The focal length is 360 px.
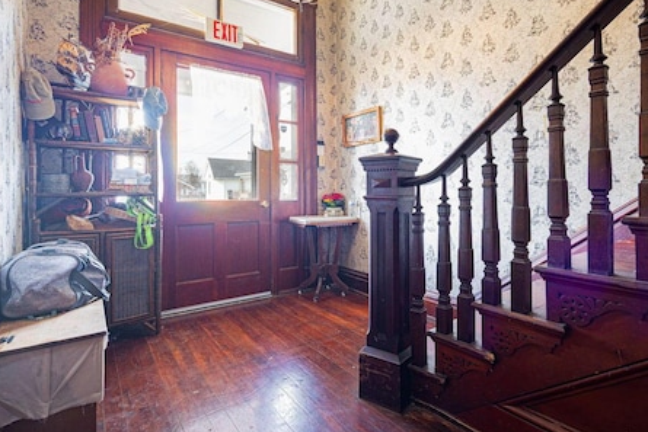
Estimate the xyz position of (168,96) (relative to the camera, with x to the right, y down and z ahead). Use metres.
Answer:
(-1.36, -1.08, 3.35)

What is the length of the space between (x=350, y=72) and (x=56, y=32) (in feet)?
8.40

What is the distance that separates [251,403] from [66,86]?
2422mm

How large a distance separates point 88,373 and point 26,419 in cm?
23

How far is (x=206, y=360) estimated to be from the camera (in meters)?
2.52

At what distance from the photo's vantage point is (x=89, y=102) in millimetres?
2740

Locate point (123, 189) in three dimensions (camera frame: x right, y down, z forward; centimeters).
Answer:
(-145, -21, 286)

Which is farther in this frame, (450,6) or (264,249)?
(264,249)

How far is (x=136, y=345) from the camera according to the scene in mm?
2838

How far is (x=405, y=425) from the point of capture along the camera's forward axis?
1699 mm

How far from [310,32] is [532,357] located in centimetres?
390

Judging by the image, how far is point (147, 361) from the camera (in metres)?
2.56

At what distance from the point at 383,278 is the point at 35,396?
147 cm

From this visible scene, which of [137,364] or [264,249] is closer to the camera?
[137,364]

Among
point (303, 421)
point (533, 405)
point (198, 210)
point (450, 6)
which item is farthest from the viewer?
point (198, 210)

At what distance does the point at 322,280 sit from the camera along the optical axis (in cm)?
382

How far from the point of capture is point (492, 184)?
143 centimetres

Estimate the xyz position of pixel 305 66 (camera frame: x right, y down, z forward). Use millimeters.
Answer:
(-193, -1708, 4020)

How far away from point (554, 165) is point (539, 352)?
2.28 feet

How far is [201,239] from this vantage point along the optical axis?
361cm

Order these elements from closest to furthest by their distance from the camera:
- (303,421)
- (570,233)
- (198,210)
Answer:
(303,421)
(570,233)
(198,210)

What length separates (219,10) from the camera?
356 centimetres

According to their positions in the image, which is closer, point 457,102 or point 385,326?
point 385,326
